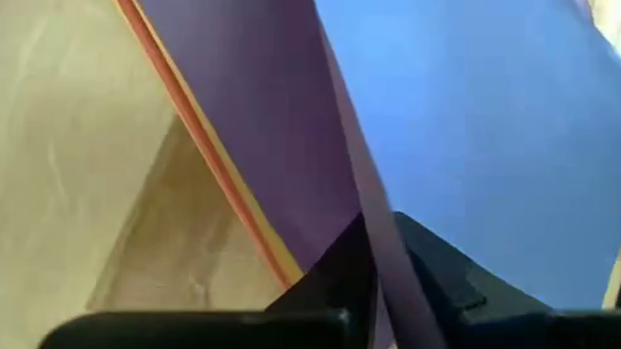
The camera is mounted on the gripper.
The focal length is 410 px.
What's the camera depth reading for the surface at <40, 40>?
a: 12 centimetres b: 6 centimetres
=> a
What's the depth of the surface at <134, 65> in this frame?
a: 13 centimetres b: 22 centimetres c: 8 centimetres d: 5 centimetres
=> a
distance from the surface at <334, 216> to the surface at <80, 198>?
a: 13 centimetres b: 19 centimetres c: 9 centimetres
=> c
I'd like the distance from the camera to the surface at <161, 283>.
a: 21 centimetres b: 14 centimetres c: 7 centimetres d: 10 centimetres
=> b
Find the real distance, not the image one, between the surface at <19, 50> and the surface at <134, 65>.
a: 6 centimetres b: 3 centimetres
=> b
